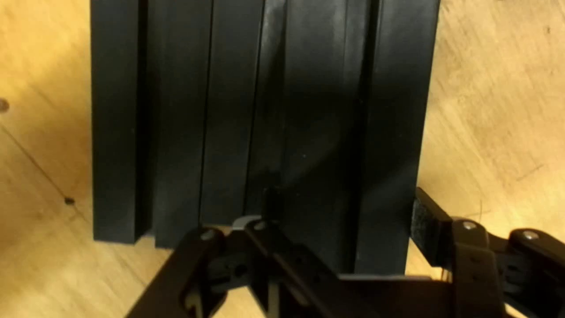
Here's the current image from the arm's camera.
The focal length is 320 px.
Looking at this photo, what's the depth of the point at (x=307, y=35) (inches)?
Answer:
Roughly 5.3 in
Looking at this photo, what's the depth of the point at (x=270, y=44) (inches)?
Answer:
Roughly 6.7 in
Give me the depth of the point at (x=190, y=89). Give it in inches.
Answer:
Roughly 6.9 in
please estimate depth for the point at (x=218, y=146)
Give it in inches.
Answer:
Roughly 7.1 in
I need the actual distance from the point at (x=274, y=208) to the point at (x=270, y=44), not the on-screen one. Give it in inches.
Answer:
Roughly 3.4 in
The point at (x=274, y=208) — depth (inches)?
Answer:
Roughly 5.5 in
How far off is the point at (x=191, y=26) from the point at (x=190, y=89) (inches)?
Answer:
Roughly 1.3 in
